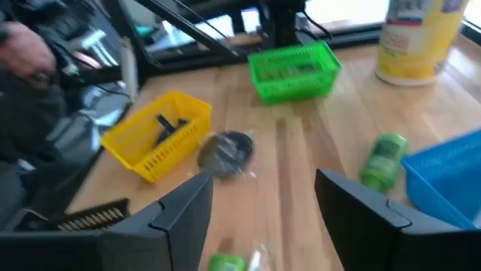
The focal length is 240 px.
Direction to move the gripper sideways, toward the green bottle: right.
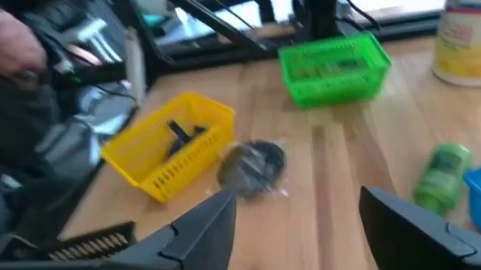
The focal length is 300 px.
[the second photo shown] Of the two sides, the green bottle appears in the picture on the right.
